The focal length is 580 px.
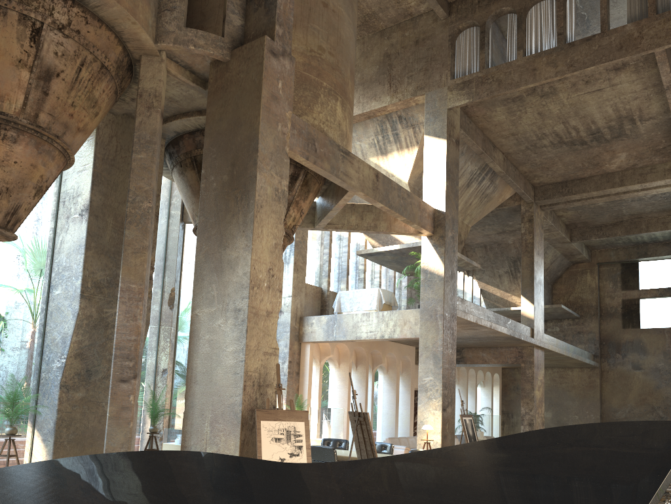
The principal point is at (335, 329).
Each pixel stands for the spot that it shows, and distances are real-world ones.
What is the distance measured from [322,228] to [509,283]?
14999mm

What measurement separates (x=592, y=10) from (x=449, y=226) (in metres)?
9.36

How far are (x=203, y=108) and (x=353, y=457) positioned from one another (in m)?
6.62

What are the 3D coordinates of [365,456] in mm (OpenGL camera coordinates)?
(451, -1868, -8520)

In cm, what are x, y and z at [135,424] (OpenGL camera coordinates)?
(-264, -124, -761)

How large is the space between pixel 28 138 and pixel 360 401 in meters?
12.9

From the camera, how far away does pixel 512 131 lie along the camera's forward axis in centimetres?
1602

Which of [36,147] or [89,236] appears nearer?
[36,147]

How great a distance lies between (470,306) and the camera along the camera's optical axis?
49.6 ft

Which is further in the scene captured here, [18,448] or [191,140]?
[18,448]

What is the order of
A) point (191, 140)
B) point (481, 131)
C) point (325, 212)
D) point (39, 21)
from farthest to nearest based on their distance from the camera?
point (481, 131)
point (325, 212)
point (191, 140)
point (39, 21)

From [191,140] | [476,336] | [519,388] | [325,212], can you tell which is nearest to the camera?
[191,140]

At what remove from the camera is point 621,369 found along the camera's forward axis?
1029 inches

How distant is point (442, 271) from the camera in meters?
13.3

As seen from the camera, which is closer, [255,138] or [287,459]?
[287,459]

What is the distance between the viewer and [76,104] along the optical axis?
7.56 m

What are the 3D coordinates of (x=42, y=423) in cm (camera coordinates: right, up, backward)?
(-473, -151, -931)

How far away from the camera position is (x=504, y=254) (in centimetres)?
2511

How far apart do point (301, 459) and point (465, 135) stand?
11.3 m

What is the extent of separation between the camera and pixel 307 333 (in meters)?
16.0

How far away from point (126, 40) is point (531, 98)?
404 inches

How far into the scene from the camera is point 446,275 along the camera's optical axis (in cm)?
1339

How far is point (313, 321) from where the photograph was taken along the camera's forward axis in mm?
15901
